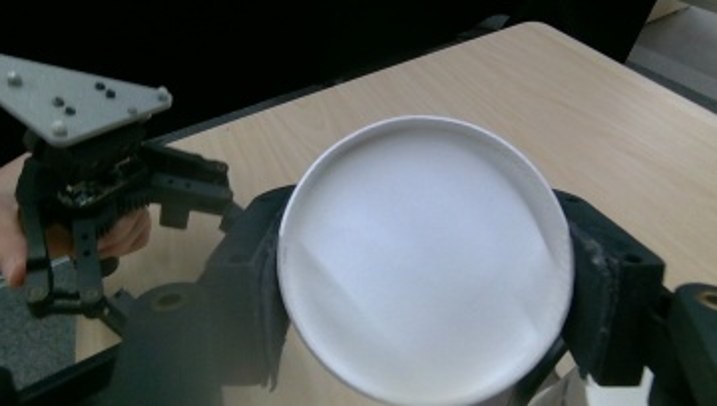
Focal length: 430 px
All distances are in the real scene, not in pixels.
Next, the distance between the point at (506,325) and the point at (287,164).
About 37.4 centimetres.
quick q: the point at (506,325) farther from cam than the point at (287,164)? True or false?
False.
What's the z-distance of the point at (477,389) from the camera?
About 7.6 centimetres.
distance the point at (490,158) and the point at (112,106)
About 19.9 centimetres.
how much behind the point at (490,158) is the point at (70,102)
About 12.4 centimetres.
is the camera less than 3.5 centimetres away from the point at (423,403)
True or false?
False.
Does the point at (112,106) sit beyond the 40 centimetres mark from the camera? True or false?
False.
